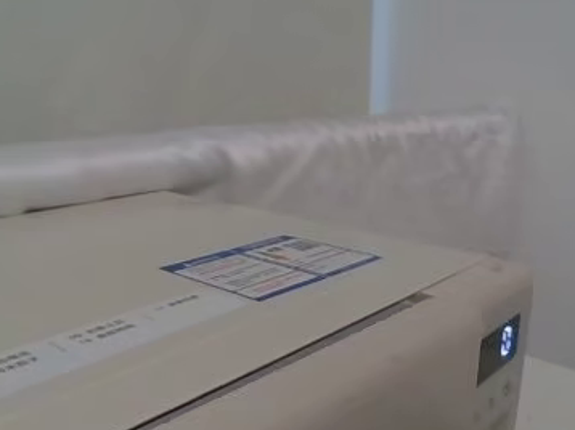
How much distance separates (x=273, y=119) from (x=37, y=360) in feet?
1.98

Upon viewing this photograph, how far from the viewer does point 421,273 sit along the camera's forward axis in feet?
0.97

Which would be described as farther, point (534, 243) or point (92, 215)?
point (534, 243)

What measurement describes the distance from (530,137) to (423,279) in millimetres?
665

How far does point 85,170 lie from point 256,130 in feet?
0.59

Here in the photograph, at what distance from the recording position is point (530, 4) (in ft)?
2.80

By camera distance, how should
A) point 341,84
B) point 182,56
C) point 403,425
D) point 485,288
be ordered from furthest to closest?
1. point 341,84
2. point 182,56
3. point 485,288
4. point 403,425

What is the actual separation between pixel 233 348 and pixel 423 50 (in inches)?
31.64

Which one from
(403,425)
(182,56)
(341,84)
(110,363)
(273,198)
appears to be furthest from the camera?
(341,84)

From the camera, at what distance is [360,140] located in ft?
2.19

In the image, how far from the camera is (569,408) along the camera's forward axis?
2.237ft

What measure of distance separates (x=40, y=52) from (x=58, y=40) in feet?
0.07

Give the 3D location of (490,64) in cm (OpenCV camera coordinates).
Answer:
(27.2, -20.1, 89.1)

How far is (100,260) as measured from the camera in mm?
304

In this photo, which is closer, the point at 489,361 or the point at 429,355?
the point at 429,355

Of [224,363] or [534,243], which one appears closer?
[224,363]

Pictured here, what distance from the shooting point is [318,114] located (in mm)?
845

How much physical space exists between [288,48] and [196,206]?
39.1cm

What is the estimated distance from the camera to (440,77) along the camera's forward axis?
928mm

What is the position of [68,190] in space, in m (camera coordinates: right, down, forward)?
(-0.148, -0.017, 0.427)

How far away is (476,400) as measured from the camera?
284 mm

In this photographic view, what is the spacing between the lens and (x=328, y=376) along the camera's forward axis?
19.8 centimetres

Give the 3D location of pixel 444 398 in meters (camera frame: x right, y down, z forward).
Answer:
(0.063, 0.074, 0.253)
